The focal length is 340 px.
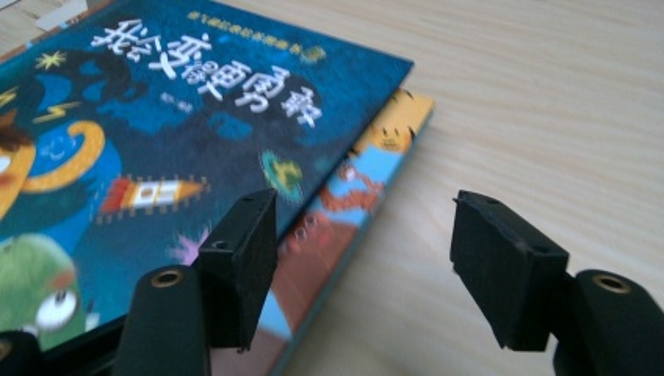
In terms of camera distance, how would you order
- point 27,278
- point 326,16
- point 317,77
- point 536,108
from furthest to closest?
point 326,16 → point 536,108 → point 317,77 → point 27,278

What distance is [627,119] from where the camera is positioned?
0.202 metres

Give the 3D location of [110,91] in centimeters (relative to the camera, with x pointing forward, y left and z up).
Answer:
(18.6, 12.2, 5.3)

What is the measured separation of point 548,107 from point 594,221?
0.081m

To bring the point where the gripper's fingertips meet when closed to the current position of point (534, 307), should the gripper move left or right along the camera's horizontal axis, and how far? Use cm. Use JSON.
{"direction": "right", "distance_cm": 3.1}

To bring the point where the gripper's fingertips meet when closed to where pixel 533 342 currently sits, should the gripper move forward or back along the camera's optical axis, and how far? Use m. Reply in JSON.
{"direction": "back", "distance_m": 0.043}

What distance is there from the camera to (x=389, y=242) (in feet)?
0.557

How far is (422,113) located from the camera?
17.6cm

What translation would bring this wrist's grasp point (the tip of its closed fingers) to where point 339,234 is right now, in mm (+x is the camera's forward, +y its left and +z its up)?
(27, 6, -12)

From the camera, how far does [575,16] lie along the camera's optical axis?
0.263 metres

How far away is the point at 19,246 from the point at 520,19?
34.2 cm

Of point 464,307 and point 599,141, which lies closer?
point 464,307

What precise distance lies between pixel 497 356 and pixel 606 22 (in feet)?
0.877

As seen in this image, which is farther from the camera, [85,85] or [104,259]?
[85,85]

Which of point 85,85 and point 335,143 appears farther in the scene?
point 85,85

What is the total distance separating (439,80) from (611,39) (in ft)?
0.436

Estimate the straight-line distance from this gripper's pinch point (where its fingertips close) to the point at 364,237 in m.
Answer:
0.063

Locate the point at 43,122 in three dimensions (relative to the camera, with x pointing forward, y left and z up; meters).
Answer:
(0.174, 0.148, 0.033)

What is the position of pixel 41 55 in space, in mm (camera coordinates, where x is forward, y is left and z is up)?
(208, 178, 81)

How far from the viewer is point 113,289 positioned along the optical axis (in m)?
0.119

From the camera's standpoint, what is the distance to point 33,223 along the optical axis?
140 millimetres

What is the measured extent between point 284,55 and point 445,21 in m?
0.152

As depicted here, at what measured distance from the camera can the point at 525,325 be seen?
6.8 cm

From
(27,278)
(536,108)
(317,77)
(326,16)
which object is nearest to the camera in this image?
(27,278)

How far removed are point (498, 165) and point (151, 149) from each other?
0.598 ft

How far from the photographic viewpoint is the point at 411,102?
18.2 cm

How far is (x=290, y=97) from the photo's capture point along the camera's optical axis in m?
0.178
